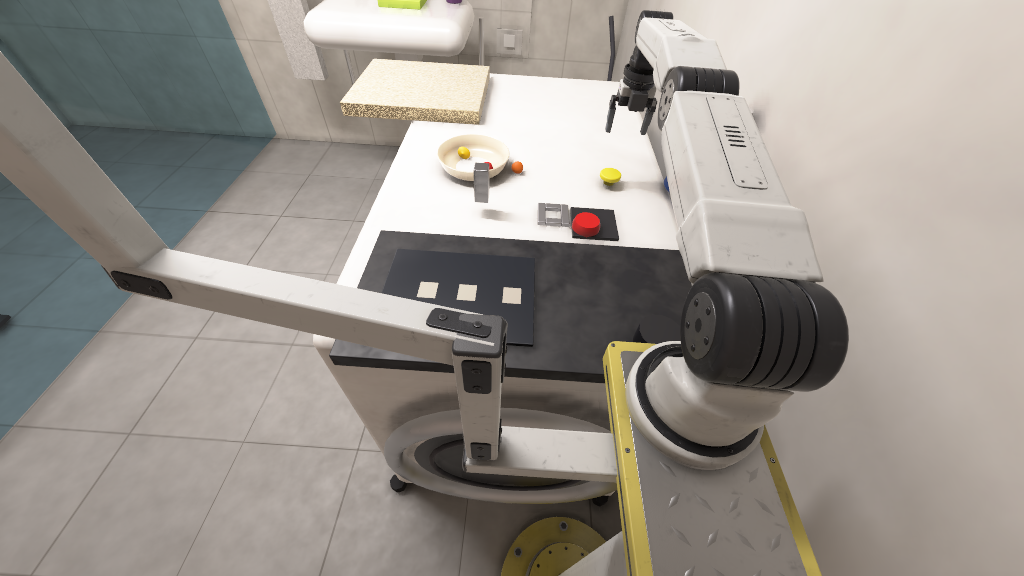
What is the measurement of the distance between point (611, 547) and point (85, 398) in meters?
1.934

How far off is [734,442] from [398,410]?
2.154 ft

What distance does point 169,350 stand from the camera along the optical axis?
157.7 centimetres

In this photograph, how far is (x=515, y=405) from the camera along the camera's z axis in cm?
77.9

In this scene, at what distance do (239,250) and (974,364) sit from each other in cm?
243.4

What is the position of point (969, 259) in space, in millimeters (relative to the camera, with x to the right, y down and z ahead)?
(493, -31, 420)

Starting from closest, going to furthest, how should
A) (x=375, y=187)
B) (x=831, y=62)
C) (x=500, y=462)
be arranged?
(x=500, y=462) < (x=831, y=62) < (x=375, y=187)

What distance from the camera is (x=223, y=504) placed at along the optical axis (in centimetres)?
123.1

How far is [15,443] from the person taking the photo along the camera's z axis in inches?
52.07

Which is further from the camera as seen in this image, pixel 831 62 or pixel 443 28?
pixel 443 28

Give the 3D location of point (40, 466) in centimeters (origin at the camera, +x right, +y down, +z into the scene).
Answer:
(-155.0, 58.7, 128.0)

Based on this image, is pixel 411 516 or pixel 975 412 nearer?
pixel 975 412

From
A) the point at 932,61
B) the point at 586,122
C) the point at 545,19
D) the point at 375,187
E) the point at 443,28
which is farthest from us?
the point at 375,187

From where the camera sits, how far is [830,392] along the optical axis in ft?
1.929

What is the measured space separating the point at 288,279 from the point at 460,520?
1.204 meters

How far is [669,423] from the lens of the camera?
1.230 feet

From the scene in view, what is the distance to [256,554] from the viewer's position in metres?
1.151

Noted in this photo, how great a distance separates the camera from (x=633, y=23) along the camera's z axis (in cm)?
186.0

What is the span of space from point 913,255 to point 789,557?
0.399 metres

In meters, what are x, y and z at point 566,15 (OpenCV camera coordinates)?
(0.286, -1.431, 2.045)

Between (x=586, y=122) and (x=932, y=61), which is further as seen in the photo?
(x=586, y=122)

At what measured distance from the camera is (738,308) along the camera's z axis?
0.916ft

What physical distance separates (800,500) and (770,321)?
558 mm
